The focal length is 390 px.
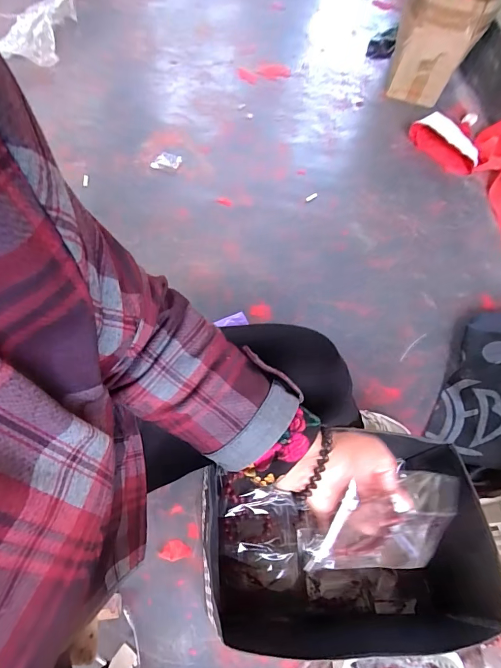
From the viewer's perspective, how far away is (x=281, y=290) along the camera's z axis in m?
1.025

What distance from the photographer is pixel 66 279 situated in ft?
0.547

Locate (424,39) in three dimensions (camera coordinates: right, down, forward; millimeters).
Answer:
(480, -819, 1288)

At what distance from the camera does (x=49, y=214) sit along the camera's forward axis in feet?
0.510

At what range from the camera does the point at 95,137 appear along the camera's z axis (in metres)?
1.299

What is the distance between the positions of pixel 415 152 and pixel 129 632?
1.447 m

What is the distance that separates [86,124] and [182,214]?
1.560 feet

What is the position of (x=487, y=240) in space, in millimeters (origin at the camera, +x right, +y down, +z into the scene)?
(643, -242, 1192)

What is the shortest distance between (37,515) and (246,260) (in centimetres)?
92.9

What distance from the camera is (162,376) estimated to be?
0.305 meters

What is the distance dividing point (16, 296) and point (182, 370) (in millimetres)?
167

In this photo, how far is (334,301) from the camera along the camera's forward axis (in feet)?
3.376

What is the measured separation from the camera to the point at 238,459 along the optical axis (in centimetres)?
32.8

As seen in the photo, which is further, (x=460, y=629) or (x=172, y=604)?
(x=172, y=604)

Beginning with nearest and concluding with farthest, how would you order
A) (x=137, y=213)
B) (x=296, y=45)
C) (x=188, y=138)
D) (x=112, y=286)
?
(x=112, y=286)
(x=137, y=213)
(x=188, y=138)
(x=296, y=45)

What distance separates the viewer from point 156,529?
67.3 centimetres

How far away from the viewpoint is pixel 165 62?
4.635ft

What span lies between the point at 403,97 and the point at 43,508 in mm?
1604

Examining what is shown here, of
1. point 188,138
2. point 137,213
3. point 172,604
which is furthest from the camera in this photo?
point 188,138

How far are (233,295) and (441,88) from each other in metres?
0.985

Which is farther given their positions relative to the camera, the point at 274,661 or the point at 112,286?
the point at 274,661

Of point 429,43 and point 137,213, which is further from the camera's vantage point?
point 429,43

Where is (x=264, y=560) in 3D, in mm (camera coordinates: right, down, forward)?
(23, 403, 650)
